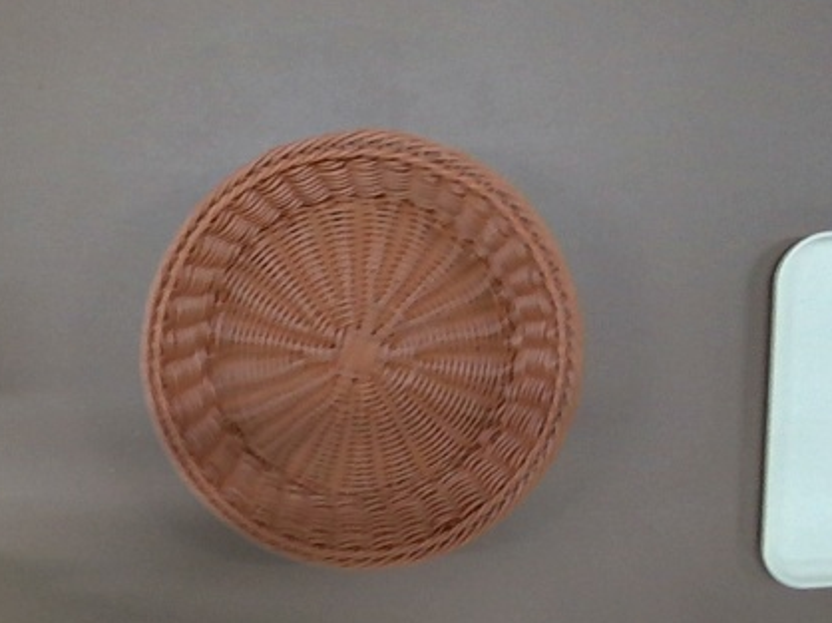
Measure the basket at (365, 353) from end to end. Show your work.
Actual size ≈ 28.8 cm
Edges: (144, 349), (580, 349)
Size in pixels = 580 - 144 = 436 px
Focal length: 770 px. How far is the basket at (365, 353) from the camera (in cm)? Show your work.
Distance from the camera = focal length × actual size / size in pixels = 770 × 28.8 / 436 = 50.9 cm
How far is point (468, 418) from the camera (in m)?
0.564
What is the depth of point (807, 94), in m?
0.523
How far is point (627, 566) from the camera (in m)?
0.595
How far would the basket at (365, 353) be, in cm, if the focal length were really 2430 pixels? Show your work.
Distance from the camera = focal length × actual size / size in pixels = 2430 × 28.8 / 436 = 160.5 cm
